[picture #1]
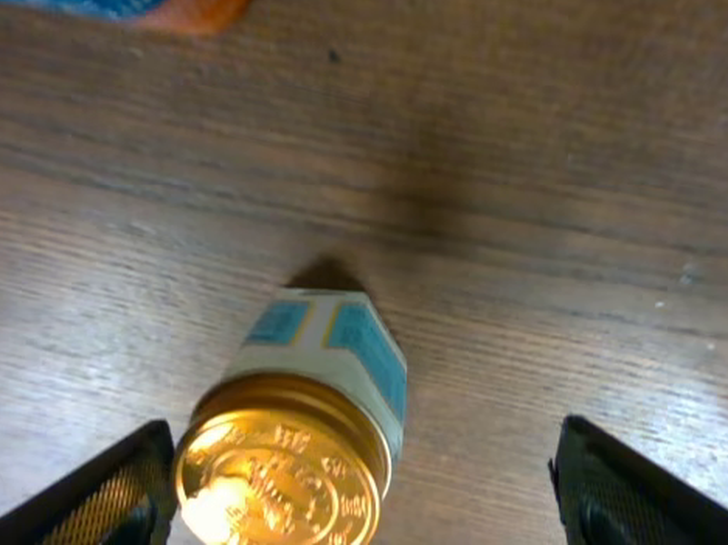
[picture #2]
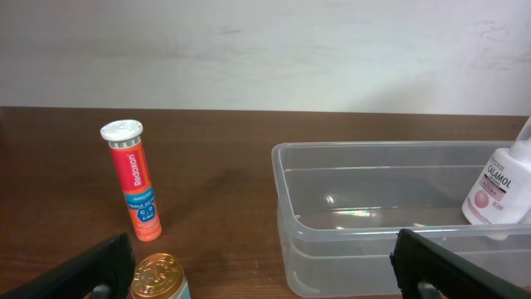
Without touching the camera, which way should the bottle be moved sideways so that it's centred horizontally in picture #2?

right

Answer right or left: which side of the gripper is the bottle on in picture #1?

left

